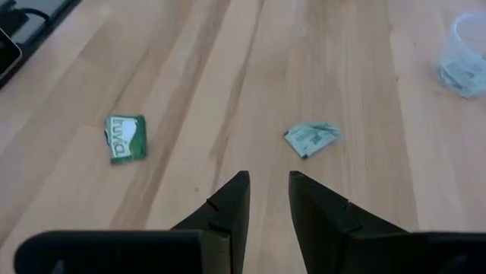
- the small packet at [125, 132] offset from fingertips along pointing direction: 11.6 centimetres
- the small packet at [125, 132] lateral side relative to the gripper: left
